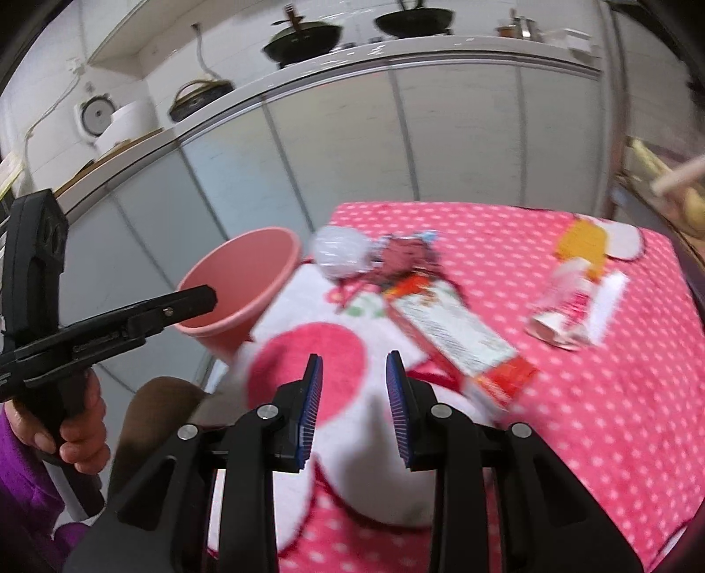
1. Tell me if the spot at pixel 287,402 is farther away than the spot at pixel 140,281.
nope
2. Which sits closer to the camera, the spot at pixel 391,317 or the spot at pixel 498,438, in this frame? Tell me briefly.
The spot at pixel 498,438, I think.
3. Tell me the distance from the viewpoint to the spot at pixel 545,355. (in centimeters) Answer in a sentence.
I'd say 17.3 cm.
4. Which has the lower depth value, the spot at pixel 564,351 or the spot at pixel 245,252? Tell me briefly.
Going with the spot at pixel 564,351.
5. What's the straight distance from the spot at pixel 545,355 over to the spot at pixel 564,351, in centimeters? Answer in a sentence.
My estimate is 1.9 cm.
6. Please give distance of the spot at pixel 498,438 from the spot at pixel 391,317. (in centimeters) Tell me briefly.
Around 17.2 cm, point to point.
